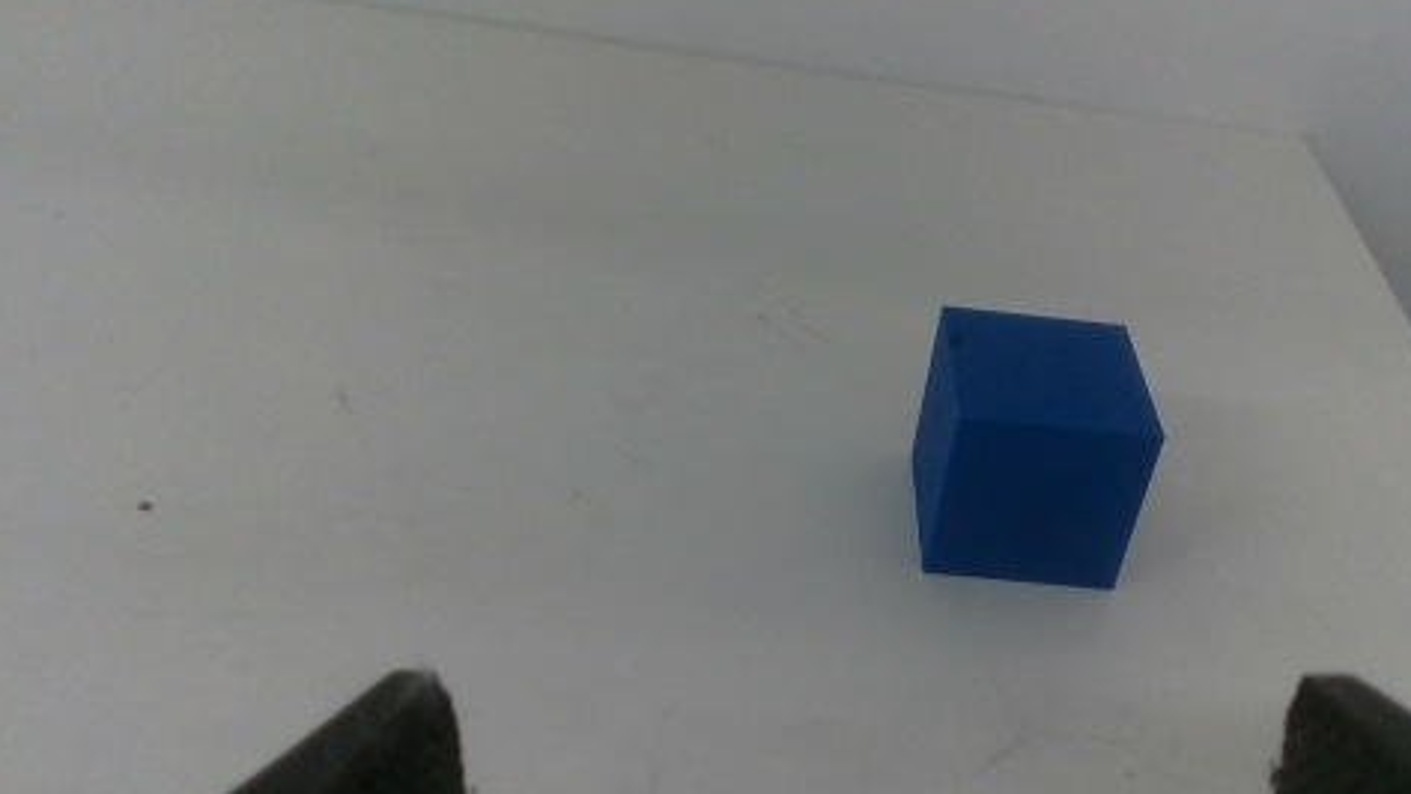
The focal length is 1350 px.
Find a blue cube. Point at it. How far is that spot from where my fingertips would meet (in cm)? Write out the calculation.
Where the fingertips would meet: at (882, 760), depth: about 11.9 cm
Blue cube: at (1036, 449), depth: about 33.0 cm
Forward = object depth - fingertip depth = 33.0 - 11.9 = 21.1 cm
Right of the fingertips: about 5.0 cm
Down from the fingertips: about -2.0 cm
Total distance = sqrt(forward^2 + right^2 + down^2) = sqrt(21.1^2 + 5.0^2 + (-2.0)^2) = 21.8 cm
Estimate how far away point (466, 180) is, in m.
0.495
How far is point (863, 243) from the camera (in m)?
0.500
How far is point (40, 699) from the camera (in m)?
0.288
